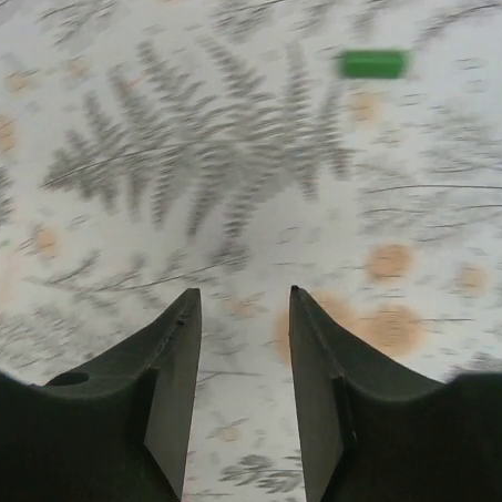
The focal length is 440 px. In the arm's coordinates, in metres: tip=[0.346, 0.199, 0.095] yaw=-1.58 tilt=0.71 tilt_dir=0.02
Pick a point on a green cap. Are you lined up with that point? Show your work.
Green cap: pixel (358, 63)
Spot straight below the gripper: (252, 254)
Error right in the image ≈ 0.050 m
Error up in the image ≈ 0.094 m
Image right, in the arm's axes = (cos(yaw), sin(yaw)) = (cos(-1.58), sin(-1.58)) = (-0.009, -1.000)
Image up, in the arm's axes = (-sin(yaw), cos(yaw)) = (1.000, -0.009)
Move = error right × image right + error up × image up = 0.050 × (-0.009, -1.000) + 0.094 × (1.000, -0.009) = (0.094, -0.051) m
Goal = tip + move = (0.346, 0.199) + (0.094, -0.051) = (0.440, 0.148) m
Distance to move = √(0.094² + (-0.051)²) = 0.107 m
Lined up (within 0.02 m)? 0.107 ≥ 0.02, so no
